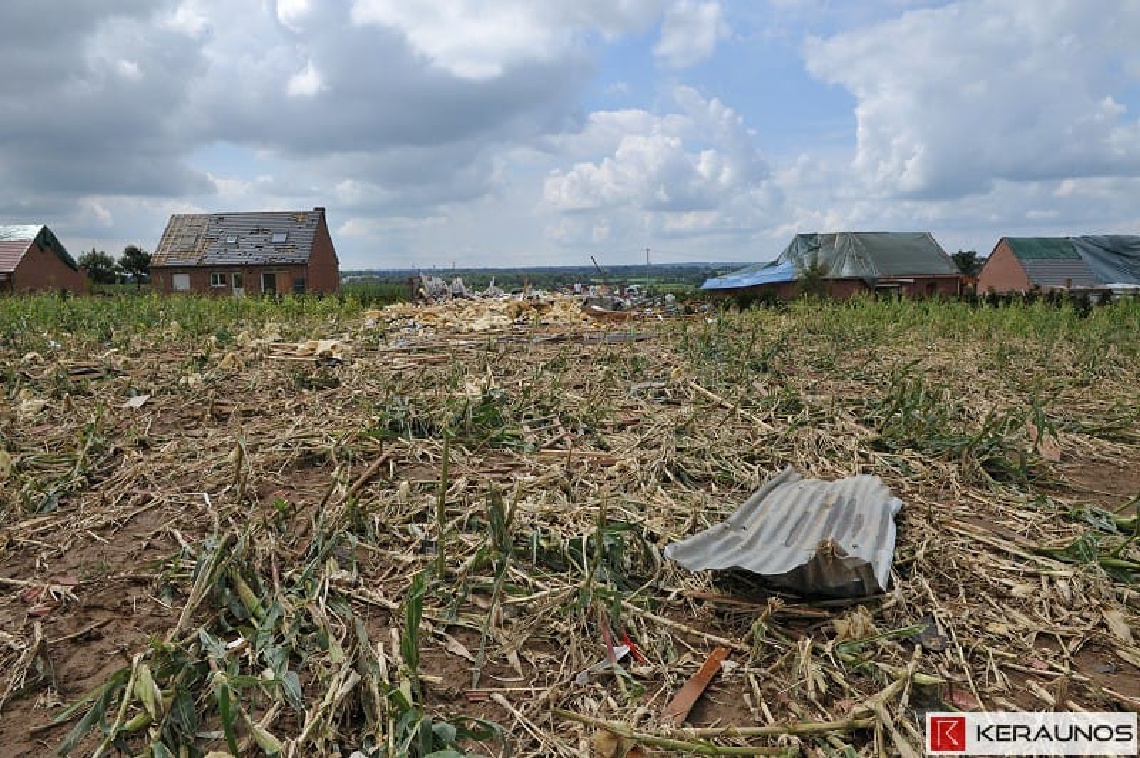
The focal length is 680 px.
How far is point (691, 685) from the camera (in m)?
1.756
